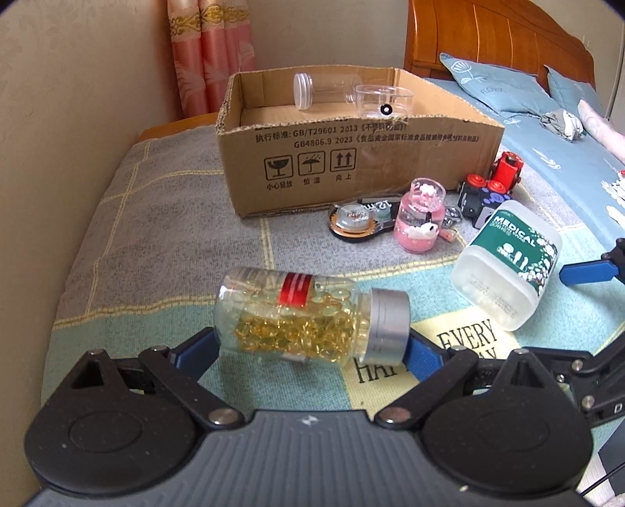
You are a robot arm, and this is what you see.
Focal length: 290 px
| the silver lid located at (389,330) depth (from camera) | 12.3 cm. |
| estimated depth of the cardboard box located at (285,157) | 19.7 cm. |
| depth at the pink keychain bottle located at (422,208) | 18.3 cm. |
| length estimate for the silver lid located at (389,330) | 3.6 cm. |
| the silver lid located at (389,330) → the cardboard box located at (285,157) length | 13.8 cm. |
